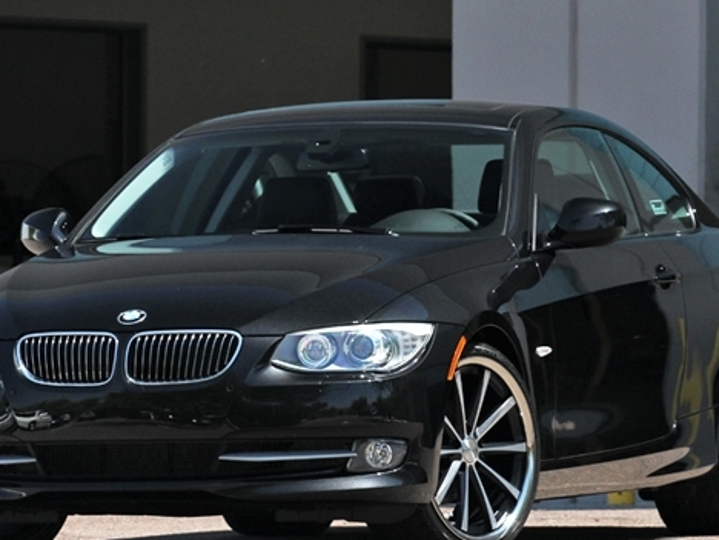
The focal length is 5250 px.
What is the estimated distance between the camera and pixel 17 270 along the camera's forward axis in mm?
17064

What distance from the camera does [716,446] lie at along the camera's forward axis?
62.1 ft

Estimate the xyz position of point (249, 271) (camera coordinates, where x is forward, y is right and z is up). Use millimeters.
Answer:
(16138, -338, -5)

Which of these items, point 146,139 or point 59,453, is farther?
point 146,139

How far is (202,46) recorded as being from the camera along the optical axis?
4291 centimetres

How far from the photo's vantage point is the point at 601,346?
58.0 feet

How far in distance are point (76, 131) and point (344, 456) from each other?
28.0m

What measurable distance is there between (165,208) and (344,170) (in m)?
0.65

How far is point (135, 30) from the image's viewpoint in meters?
42.6

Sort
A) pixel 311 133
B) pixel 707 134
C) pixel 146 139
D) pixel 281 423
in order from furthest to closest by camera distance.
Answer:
1. pixel 146 139
2. pixel 707 134
3. pixel 311 133
4. pixel 281 423

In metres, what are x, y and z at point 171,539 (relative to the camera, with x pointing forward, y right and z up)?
(19.89, -0.71, -1.02)

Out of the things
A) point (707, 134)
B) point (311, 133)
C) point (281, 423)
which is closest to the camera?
point (281, 423)

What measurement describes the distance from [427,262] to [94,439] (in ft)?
4.33

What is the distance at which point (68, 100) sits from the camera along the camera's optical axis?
43.2 metres

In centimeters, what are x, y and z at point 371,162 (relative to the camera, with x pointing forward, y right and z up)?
(1802, 4, 37)

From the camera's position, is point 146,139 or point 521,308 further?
point 146,139

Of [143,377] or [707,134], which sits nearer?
[143,377]

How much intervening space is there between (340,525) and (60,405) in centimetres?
539

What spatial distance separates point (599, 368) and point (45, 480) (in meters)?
2.53

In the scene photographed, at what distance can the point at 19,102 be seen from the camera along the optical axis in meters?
42.9

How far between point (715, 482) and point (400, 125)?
1834 mm

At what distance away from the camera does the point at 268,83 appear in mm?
43793

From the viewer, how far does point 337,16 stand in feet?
144
